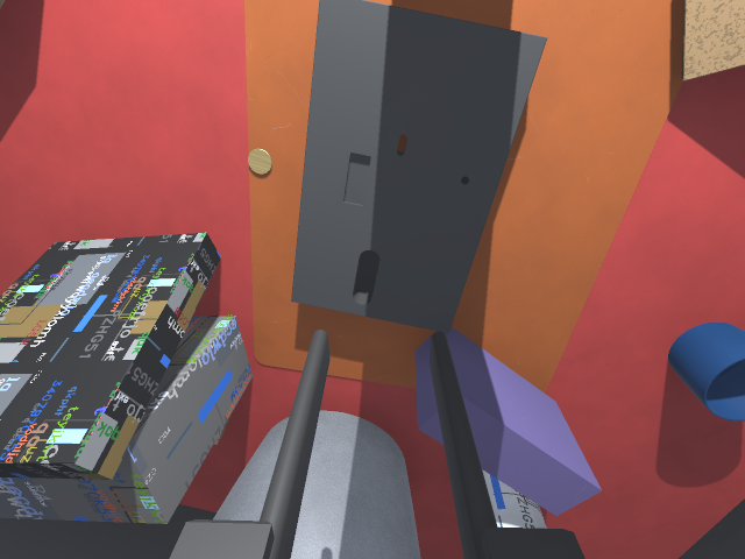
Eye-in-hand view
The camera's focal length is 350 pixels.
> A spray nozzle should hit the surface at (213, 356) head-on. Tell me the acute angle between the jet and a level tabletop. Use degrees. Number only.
0
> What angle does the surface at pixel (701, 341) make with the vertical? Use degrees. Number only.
5
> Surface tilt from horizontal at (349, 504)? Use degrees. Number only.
84
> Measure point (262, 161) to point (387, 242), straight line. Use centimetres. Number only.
11.7
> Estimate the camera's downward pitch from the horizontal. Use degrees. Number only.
64
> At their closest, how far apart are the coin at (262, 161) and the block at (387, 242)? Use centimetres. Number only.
3.2
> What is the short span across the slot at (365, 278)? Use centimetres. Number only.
1.6
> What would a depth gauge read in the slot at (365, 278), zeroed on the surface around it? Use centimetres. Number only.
2.3
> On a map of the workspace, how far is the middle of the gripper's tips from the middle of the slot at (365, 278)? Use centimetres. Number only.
5.0
